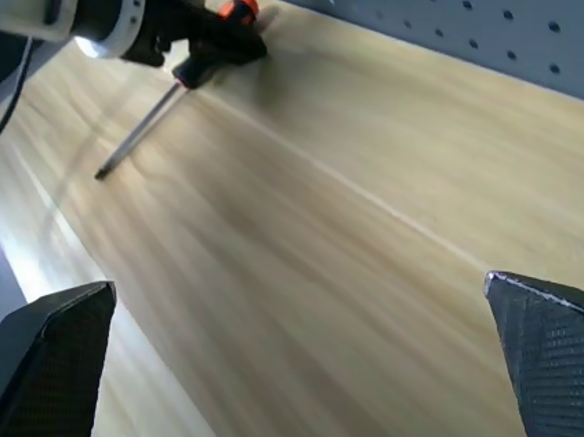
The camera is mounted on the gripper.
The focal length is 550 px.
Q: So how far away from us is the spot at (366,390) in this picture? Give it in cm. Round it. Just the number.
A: 24
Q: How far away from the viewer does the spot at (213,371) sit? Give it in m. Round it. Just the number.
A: 0.27
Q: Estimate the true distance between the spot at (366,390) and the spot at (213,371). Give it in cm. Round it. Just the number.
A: 8
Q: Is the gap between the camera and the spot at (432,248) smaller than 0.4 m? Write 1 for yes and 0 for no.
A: 1
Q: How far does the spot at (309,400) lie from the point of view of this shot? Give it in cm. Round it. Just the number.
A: 24
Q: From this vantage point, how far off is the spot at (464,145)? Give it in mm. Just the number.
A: 294
